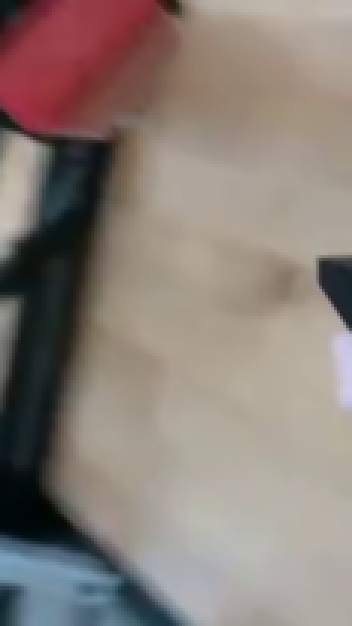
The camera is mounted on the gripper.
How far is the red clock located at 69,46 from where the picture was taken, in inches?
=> 5.3
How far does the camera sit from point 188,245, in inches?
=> 19.5
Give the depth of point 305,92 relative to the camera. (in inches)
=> 16.4
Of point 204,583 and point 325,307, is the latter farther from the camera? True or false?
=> false
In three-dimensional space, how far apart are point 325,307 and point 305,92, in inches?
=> 4.9
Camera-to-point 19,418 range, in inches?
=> 24.6
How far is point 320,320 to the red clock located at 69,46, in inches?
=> 11.7
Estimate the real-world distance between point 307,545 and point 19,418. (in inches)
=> 11.3
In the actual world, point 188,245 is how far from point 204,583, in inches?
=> 8.0
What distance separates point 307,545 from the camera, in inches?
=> 16.4
